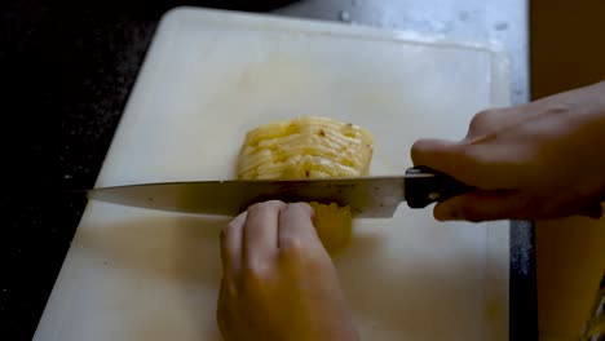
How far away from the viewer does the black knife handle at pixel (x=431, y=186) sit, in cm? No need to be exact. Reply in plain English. The black knife handle at pixel (x=431, y=186) sits 60 cm from the camera.
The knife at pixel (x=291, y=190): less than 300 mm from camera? No
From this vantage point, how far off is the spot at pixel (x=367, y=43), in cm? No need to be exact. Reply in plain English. Relative to the camera, the spot at pixel (x=367, y=43) sits at a depth of 76 cm.
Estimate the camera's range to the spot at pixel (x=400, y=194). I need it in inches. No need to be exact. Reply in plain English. The distance from the camera to the spot at pixel (x=400, y=194) is 24 in.
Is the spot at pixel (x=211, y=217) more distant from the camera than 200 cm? No
